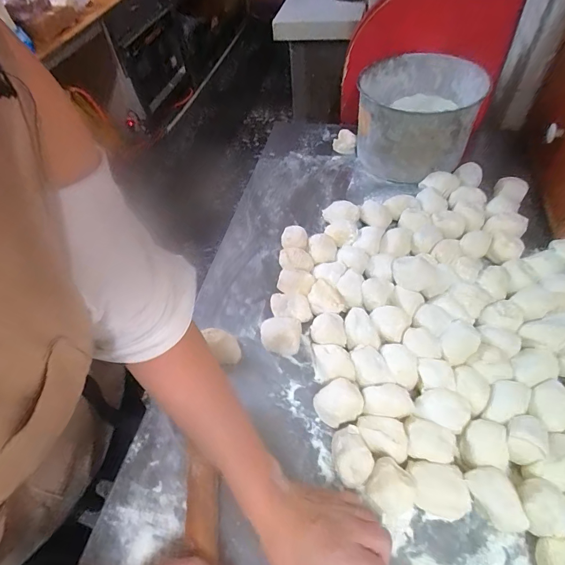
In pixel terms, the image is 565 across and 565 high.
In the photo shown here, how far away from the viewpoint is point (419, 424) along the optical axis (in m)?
0.407

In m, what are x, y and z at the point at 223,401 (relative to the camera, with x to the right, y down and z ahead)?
(-0.053, 0.108, 0.336)

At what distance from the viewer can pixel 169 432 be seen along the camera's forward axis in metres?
0.452

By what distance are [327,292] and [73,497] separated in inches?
15.83

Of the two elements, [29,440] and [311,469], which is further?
[311,469]

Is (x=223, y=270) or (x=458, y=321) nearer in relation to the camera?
(x=458, y=321)

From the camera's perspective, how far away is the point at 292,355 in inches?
19.61

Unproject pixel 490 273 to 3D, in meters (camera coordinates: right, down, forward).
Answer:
(0.285, -0.012, 0.505)

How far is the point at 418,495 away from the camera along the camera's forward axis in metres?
0.360

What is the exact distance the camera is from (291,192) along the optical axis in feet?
2.344

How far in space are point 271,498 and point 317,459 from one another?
0.358 feet

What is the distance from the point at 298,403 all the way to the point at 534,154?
56.6 cm

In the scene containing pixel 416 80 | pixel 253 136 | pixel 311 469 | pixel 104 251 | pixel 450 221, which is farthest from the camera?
pixel 253 136

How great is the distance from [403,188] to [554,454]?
46.7cm

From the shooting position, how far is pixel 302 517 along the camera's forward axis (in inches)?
12.73

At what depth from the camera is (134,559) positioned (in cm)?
37.5

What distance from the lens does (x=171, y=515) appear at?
396 mm

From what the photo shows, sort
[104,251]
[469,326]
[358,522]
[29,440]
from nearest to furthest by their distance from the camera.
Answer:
[29,440] < [104,251] < [358,522] < [469,326]

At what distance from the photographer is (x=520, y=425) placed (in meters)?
0.381

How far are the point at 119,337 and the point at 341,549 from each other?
0.262 meters

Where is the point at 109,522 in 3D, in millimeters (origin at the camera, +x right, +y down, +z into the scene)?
(-185, 257, 396)

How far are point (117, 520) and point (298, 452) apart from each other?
0.681 feet
